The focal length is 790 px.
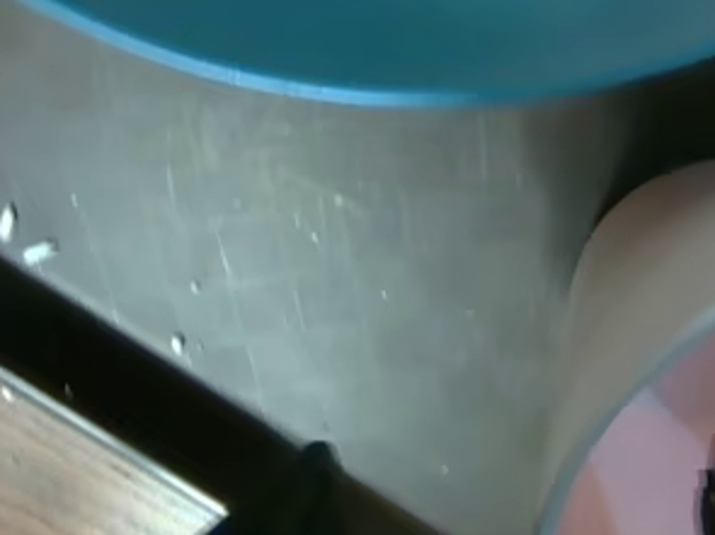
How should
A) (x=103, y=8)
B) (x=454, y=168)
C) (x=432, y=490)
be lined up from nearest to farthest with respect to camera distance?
(x=103, y=8), (x=454, y=168), (x=432, y=490)

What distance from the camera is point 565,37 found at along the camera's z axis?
106 mm

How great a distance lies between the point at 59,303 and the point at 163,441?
0.035 metres

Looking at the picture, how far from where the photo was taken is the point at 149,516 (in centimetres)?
18.9

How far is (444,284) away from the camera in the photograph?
0.157m

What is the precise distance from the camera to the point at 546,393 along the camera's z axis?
0.160 metres

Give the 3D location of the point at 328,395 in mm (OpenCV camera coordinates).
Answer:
(-5, 26, 169)

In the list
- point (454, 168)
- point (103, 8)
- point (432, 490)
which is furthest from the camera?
point (432, 490)

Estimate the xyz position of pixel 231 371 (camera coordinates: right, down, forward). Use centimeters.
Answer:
(-2.5, 2.1, 17.2)

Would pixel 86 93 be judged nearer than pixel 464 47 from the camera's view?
No

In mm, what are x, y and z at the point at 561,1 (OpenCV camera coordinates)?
(31, -41, 115)

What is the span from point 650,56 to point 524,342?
0.077 meters

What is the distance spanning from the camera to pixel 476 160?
0.485 feet

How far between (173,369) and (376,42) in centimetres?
9.2

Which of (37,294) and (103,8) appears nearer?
(103,8)

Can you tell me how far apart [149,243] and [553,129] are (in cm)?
8.3

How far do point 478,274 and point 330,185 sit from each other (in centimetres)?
3.4

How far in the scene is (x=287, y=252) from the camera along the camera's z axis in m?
0.161

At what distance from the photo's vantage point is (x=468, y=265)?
0.508 ft

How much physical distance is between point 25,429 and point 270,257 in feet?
0.228

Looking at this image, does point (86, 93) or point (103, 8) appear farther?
point (86, 93)

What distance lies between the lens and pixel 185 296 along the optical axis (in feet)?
0.552

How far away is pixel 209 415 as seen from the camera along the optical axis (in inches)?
6.91
